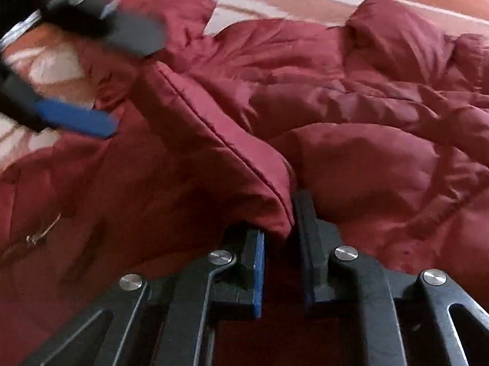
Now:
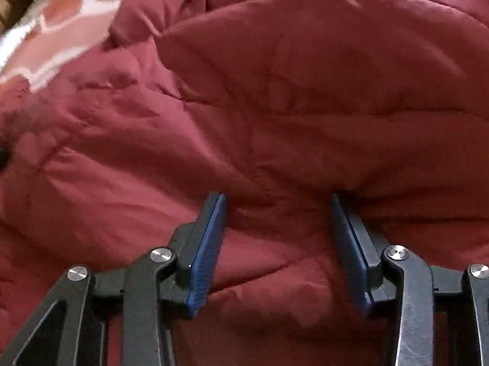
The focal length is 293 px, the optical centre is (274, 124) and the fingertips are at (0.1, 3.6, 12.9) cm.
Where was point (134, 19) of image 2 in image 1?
[401, 41]
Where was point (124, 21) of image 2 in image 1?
[387, 34]
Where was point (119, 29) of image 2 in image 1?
[381, 39]
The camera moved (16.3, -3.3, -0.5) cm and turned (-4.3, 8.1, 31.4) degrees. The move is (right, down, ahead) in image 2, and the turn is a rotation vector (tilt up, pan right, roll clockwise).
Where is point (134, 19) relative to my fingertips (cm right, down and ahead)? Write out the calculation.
Match in image 1: (401, 41)
Lens distortion: too large to triangulate
Depth by eye: about 25.8 cm
Right of the camera: about -14.2 cm
Down from the camera: about -10.6 cm
From the fingertips = (right, down, depth) - fingertips = (-14.2, -10.6, 25.8) - (0.1, 3.6, 12.9) = (-14.3, -14.2, 12.9) cm
Is that point where the fingertips would close? no
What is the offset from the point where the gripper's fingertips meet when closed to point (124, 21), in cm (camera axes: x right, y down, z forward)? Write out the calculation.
Match in image 1: (387, 34)
Lens distortion: too large to triangulate
Depth by eye: about 26.4 cm
Right of the camera: about -15.8 cm
Down from the camera: about -10.8 cm
From the fingertips = (right, down, depth) - fingertips = (-15.8, -10.8, 26.4) - (0.1, 3.6, 12.9) = (-15.9, -14.4, 13.5) cm
Is that point where the fingertips would close? no
